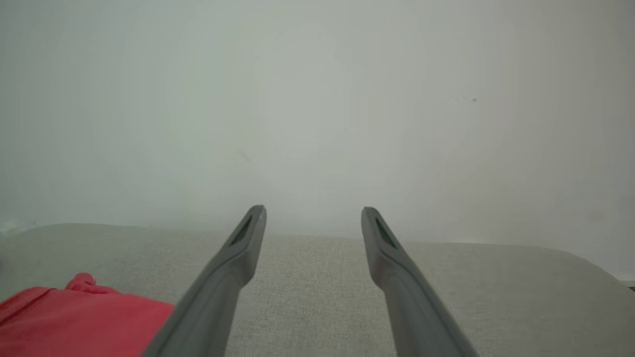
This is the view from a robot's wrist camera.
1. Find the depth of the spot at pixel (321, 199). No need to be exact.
I'd estimate 64 centimetres.
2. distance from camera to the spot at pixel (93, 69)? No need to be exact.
The camera is 60 centimetres from the spot at pixel (93, 69).
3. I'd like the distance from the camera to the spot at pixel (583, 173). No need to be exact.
51 centimetres, roughly.
